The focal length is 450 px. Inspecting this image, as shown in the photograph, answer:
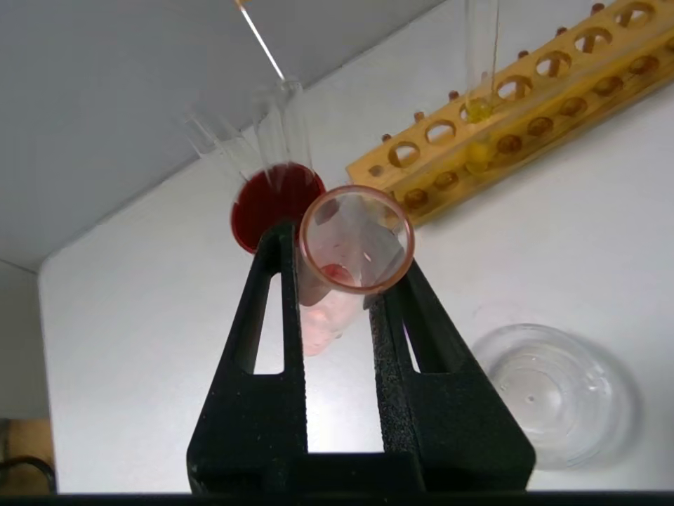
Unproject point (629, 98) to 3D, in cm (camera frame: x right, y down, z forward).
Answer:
(23.4, -12.4, 38.6)

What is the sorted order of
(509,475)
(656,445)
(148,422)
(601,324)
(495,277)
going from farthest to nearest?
(148,422) → (495,277) → (601,324) → (656,445) → (509,475)

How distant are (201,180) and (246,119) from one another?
8.7cm

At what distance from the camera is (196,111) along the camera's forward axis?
18.78 inches

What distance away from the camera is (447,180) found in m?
0.408

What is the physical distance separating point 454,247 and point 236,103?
281 millimetres

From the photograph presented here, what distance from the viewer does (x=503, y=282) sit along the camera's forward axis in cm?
37.2

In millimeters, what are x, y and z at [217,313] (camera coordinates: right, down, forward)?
(-119, 60, 441)

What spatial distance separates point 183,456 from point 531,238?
1.161ft

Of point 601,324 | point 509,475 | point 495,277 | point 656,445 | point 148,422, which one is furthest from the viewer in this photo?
point 148,422

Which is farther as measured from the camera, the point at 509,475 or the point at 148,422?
the point at 148,422

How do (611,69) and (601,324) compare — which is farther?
(611,69)

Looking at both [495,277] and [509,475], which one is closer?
[509,475]

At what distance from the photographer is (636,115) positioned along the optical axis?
0.389 metres

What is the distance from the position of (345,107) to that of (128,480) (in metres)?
0.429

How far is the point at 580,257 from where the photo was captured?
363mm

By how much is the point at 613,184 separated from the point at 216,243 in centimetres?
36.1

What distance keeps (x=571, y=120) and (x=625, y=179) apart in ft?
0.208

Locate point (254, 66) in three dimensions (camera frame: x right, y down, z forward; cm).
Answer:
(-8.7, -19.4, 46.3)

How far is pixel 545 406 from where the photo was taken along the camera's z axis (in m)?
0.331

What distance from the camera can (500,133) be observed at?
15.70 inches

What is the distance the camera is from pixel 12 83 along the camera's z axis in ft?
1.202

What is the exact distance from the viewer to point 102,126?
1.445ft
